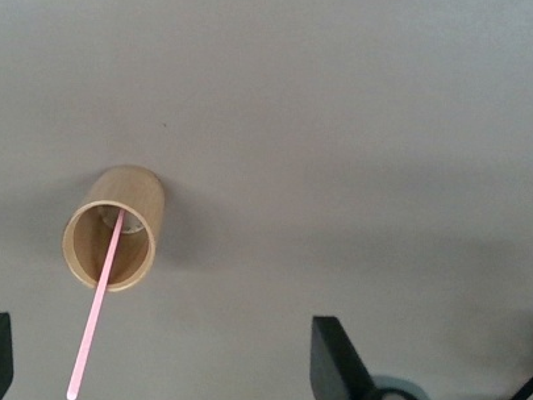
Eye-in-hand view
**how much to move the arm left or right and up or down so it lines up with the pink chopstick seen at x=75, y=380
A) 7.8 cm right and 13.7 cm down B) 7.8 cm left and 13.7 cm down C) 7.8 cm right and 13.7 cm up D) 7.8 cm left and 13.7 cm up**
B

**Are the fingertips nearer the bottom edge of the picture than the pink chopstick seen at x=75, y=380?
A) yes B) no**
B

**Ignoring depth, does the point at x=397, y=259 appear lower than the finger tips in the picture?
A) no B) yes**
A

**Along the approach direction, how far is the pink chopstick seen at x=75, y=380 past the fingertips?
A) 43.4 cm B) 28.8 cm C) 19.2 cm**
C

